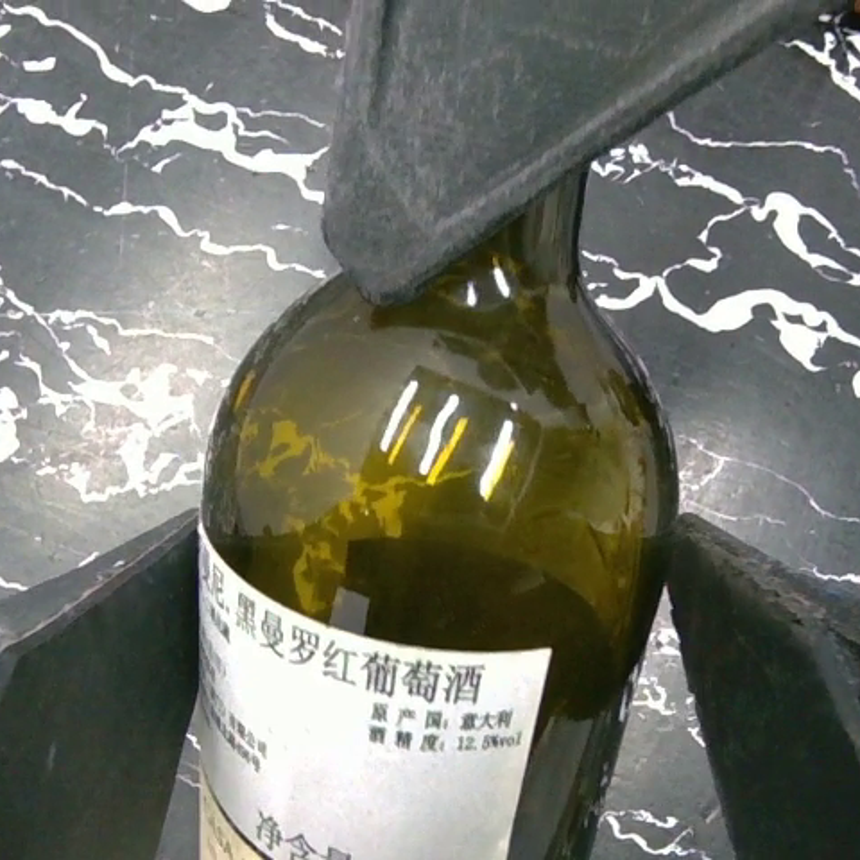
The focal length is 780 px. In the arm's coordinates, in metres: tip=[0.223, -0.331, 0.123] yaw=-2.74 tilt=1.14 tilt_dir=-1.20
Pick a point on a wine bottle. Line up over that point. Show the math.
Wine bottle: pixel (438, 515)
Going straight down, the gripper lands at: (441, 529)
Gap right in the picture ≈ -0.004 m
Gap up in the picture ≈ -0.007 m
Picture right, in the arm's axes = (cos(yaw), sin(yaw)) = (cos(-2.74), sin(-2.74)) = (-0.920, -0.391)
Picture up, in the arm's axes = (-sin(yaw), cos(yaw)) = (0.391, -0.920)
Move = gap right × picture right + gap up × picture up = -0.004 × (-0.920, -0.391) + (-0.007) × (0.391, -0.920) = (0.001, 0.008) m
Target = tip + move = (0.223, -0.331) + (0.001, 0.008) = (0.224, -0.323) m
Length of the move = √(0.001² + 0.008²) = 0.008 m
Lined up to begin with (within 0.02 m)? 0.008 < 0.02, so yes
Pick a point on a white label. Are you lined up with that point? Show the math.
White label: pixel (364, 744)
Going straight down, the gripper lands at: (441, 529)
Gap right in the picture ≈ -0.013 m
Gap up in the picture ≈ -0.035 m
Picture right, in the arm's axes = (cos(yaw), sin(yaw)) = (cos(-2.74), sin(-2.74)) = (-0.920, -0.391)
Picture up, in the arm's axes = (-sin(yaw), cos(yaw)) = (0.391, -0.920)
Move = gap right × picture right + gap up × picture up = -0.013 × (-0.920, -0.391) + (-0.035) × (0.391, -0.920) = (-0.002, 0.037) m
Target = tip + move = (0.223, -0.331) + (-0.002, 0.037) = (0.221, -0.294) m
Length of the move = √((-0.002)² + 0.037²) = 0.037 m
Lined up (within 0.02 m)? 0.037 ≥ 0.02, so no
